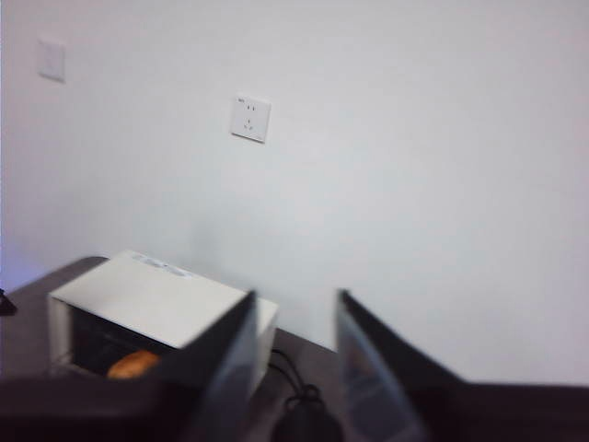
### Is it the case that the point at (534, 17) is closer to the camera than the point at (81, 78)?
Yes.

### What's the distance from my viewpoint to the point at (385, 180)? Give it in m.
Roughly 0.886 meters.

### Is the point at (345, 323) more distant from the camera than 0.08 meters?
Yes.

